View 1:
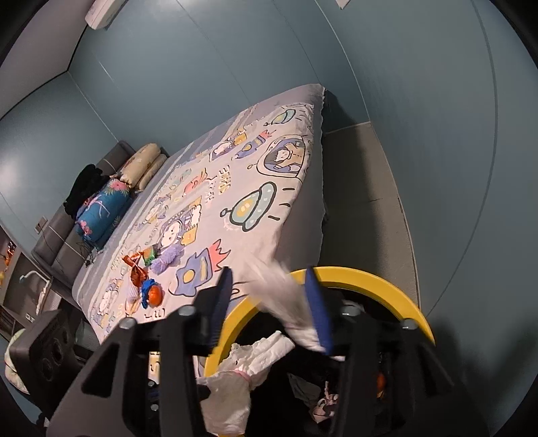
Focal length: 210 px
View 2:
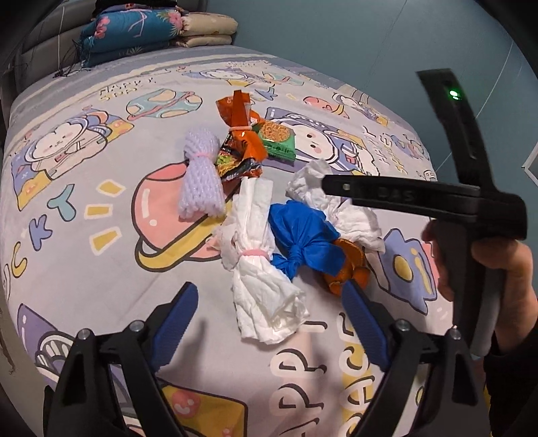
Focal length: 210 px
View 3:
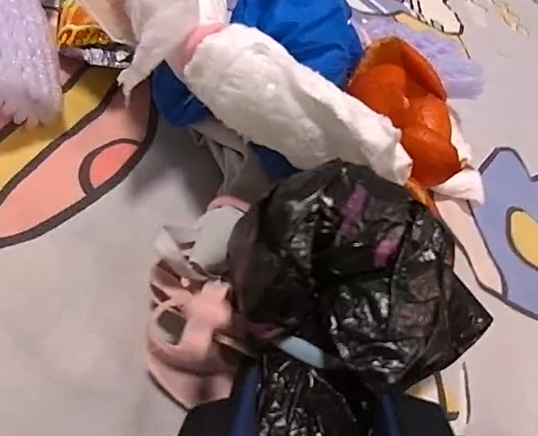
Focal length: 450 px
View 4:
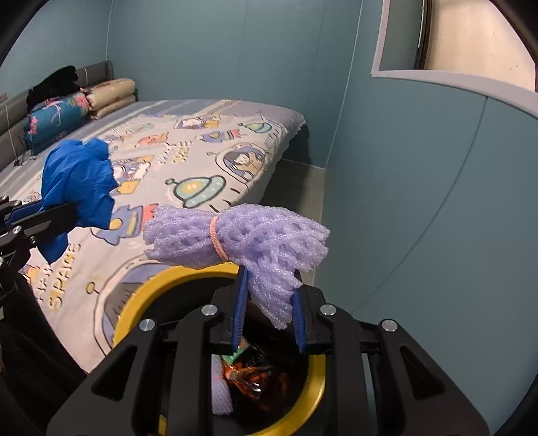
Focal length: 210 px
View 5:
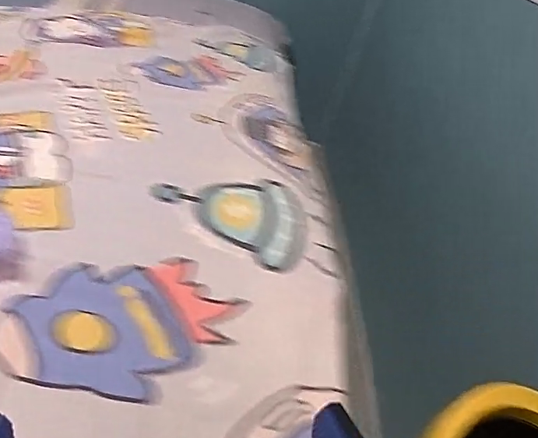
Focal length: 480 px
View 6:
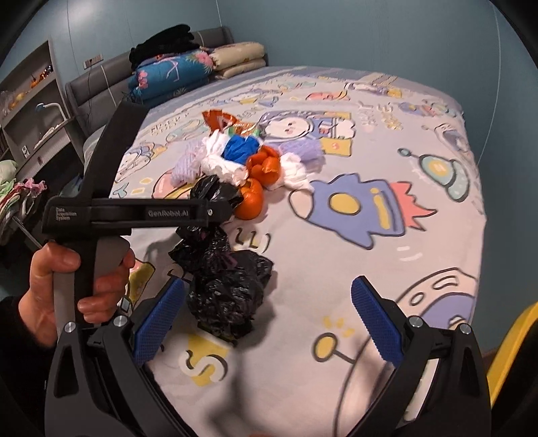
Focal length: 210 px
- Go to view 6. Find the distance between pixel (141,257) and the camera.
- That's 24.4 cm.
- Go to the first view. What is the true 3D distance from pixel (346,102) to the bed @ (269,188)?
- The distance is about 128.0 cm.
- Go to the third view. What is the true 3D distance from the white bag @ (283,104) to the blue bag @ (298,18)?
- Estimated: 5.9 cm.
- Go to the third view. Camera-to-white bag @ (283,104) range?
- Its depth is about 12.1 cm.
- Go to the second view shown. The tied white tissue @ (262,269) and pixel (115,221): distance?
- Around 15.9 cm, point to point.
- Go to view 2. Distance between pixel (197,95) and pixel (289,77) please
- I get 52.6 cm.
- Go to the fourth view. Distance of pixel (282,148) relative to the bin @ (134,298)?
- Estimated: 98.6 cm.
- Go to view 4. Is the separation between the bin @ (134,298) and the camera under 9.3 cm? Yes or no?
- No
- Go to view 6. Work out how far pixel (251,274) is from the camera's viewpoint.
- Somewhere near 17.0 cm.
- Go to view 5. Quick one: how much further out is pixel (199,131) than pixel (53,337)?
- Close to 32.2 cm.
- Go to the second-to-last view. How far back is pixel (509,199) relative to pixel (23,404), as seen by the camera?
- 47.1 cm behind.
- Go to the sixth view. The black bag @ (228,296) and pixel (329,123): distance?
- Best guess: 45.8 cm.
